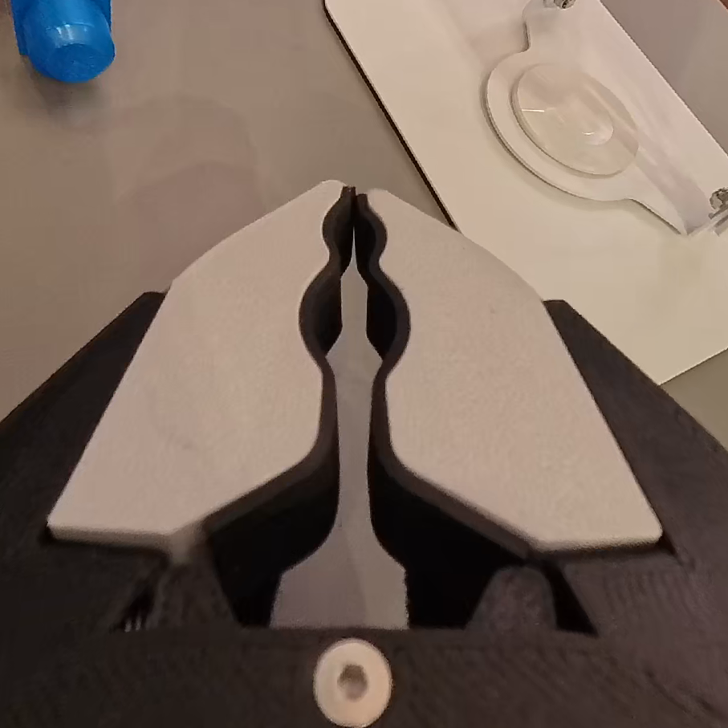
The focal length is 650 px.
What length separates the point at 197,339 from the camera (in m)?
0.089

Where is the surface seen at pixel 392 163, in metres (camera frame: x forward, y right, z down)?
(0.246, 0.011, -0.082)

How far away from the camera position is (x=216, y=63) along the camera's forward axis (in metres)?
0.236

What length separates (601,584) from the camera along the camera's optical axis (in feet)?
0.221

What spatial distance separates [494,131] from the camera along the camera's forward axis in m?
0.265

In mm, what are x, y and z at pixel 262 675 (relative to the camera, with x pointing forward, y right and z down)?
(57, -8, 23)

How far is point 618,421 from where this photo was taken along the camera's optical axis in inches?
3.18

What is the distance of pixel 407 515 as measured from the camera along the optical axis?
77mm

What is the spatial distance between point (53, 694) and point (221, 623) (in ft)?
0.045

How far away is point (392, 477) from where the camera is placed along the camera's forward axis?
0.075 meters

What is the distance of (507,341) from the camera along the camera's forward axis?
90 millimetres

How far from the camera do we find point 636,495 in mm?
74

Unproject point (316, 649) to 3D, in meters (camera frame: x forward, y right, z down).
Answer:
(0.058, -0.004, 0.022)
